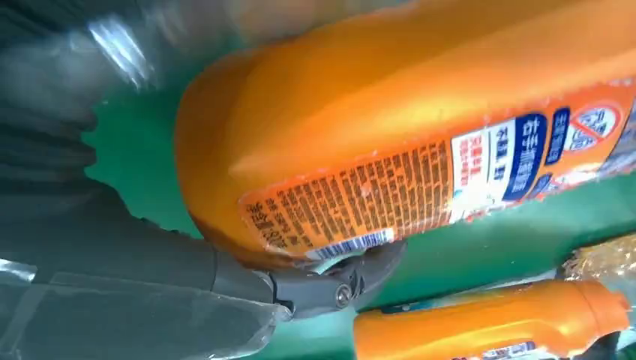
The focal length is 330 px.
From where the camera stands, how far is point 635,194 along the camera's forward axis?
0.738 ft

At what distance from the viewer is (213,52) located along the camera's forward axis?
12.1 cm

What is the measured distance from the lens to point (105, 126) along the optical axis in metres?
0.144

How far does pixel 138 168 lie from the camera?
16.6cm

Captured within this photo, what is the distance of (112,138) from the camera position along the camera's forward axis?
15.0cm

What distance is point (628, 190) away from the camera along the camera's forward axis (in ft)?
0.723
